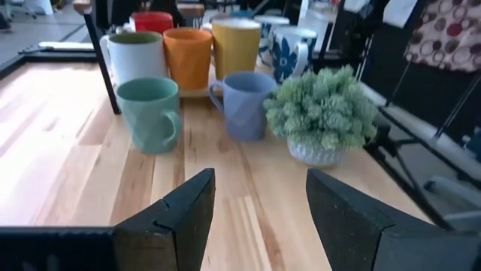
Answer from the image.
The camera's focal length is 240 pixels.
[INFO] distance camera to the yellow mug at (236, 31) (millimetres): 423
[INFO] distance camera to the blue-grey mug at (243, 83) (millimetres): 438
[INFO] distance camera to the green mug at (147, 95) (millimetres): 398
[INFO] distance camera to the orange mug at (188, 41) (millimetres): 418
[INFO] distance camera to the spiky green plant at (321, 111) (millimetres): 310
